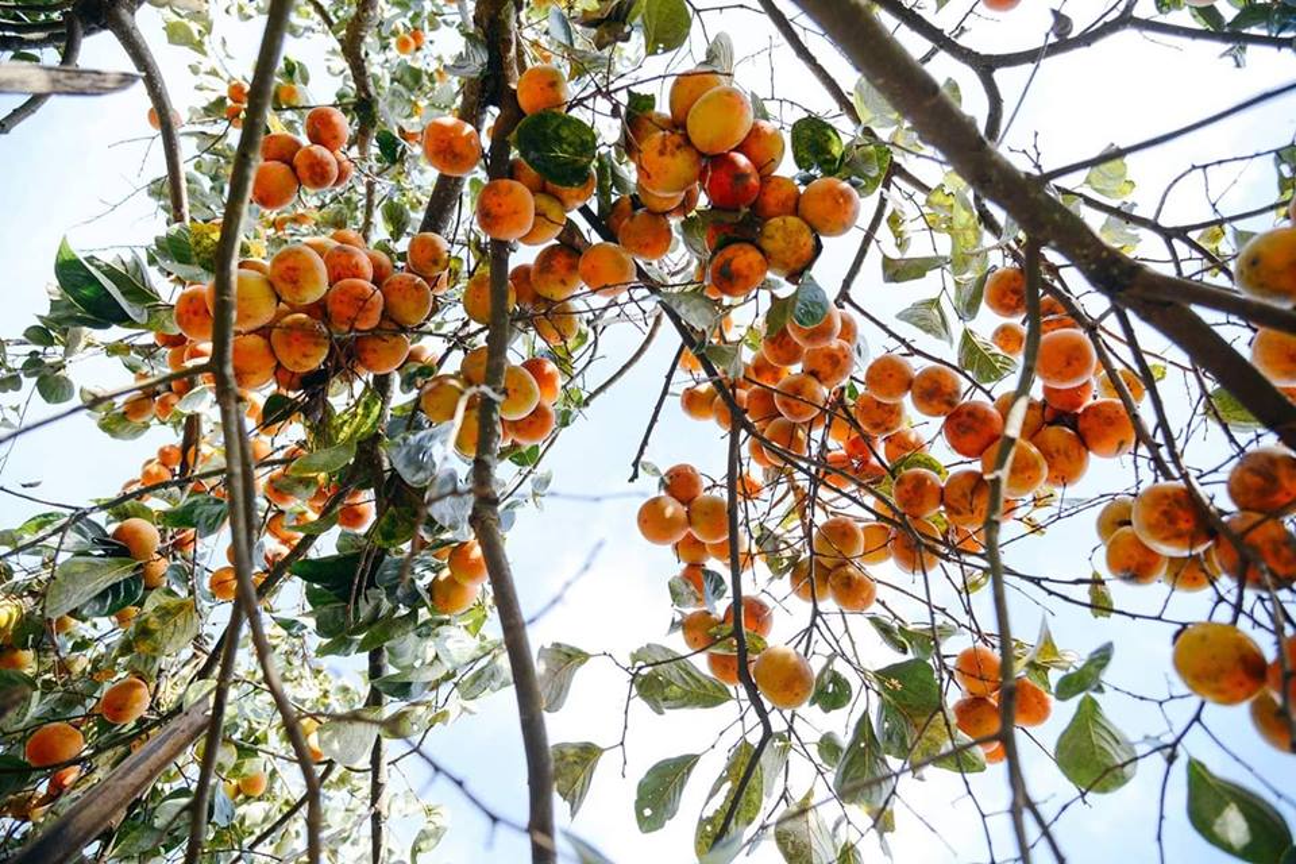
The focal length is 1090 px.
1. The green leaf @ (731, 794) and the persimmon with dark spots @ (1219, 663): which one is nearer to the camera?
the persimmon with dark spots
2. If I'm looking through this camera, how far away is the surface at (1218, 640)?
68.2 cm
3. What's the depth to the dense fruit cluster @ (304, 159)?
114.4 cm
